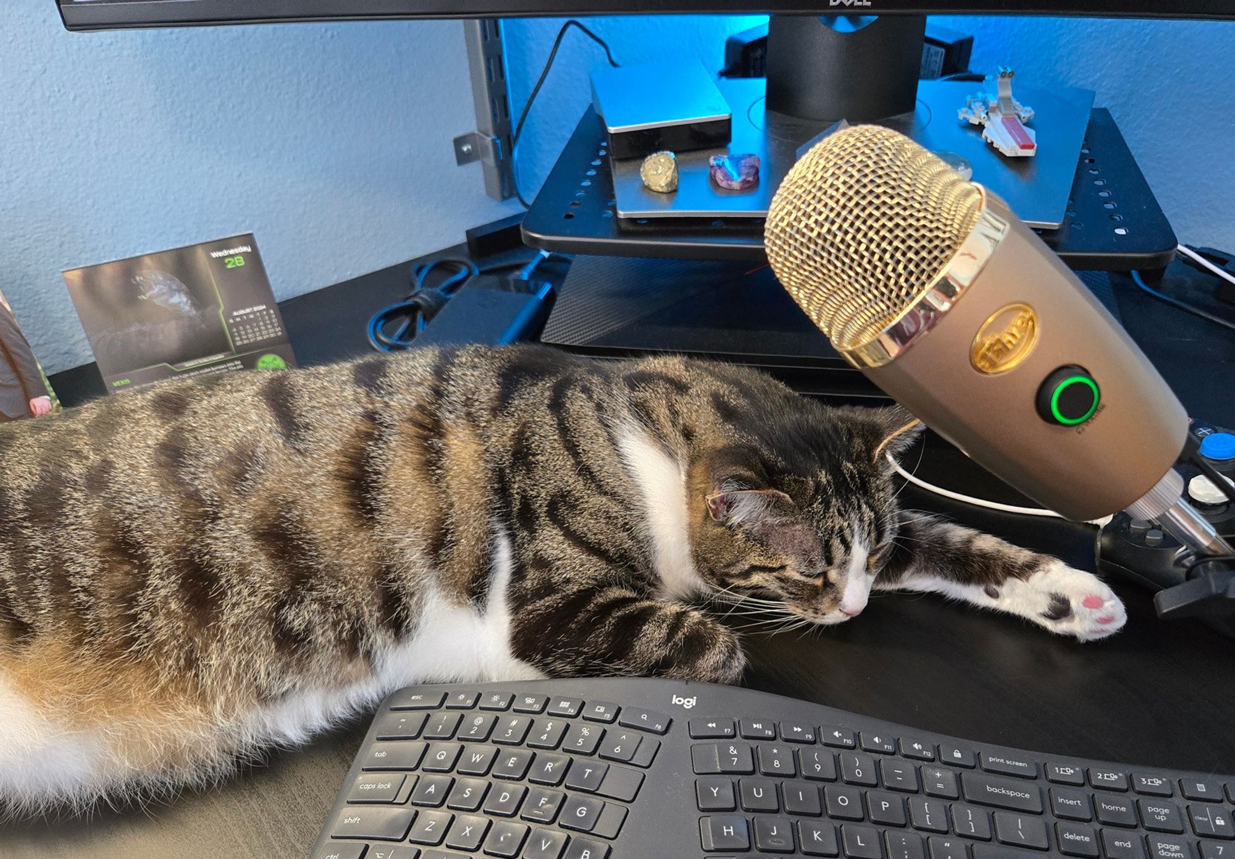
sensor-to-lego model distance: 77.6 cm
